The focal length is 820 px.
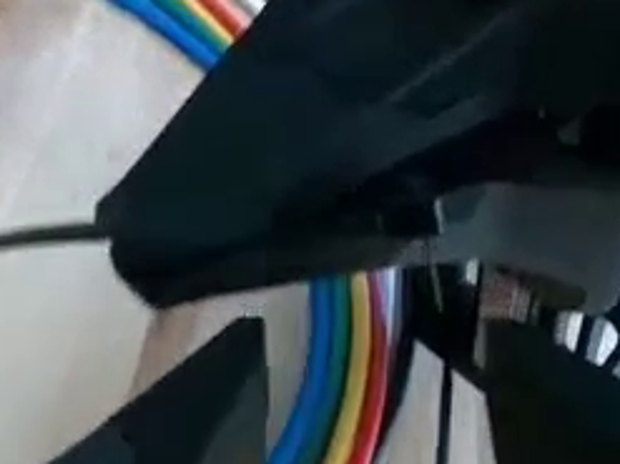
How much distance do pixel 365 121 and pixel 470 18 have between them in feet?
0.07

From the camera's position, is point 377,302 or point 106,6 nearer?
point 377,302

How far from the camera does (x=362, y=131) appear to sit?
0.344ft

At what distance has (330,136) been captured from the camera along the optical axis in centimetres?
10.4

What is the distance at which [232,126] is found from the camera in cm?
10.9

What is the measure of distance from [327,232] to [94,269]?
0.294 ft

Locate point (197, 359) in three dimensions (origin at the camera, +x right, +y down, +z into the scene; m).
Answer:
(-0.012, 0.014, 0.089)

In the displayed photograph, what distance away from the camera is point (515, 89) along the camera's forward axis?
4.43 inches

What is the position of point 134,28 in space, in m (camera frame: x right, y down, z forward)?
(-0.052, -0.060, 0.238)

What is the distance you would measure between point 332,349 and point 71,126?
8.6 centimetres

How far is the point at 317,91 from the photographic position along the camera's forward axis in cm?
10.8

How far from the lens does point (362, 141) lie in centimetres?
10.6

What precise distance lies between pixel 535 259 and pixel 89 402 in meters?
0.09

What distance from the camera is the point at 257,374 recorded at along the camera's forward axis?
3.46 inches

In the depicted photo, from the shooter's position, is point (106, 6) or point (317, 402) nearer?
point (317, 402)

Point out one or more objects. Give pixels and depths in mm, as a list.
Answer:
- strap [445,402]: 208 mm

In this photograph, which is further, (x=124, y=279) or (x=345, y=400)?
(x=345, y=400)

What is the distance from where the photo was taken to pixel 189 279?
10.4 cm
